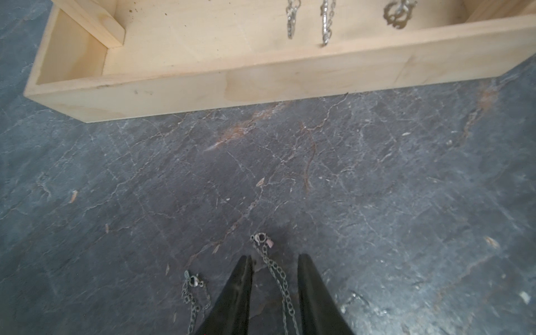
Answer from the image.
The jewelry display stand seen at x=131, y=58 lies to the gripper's left.
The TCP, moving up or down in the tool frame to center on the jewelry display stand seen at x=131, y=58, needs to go 3.5 in up.
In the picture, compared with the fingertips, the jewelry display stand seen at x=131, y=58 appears higher.
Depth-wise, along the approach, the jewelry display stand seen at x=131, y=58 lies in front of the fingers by 4.7 in.
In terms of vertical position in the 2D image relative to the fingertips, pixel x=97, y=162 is further up.
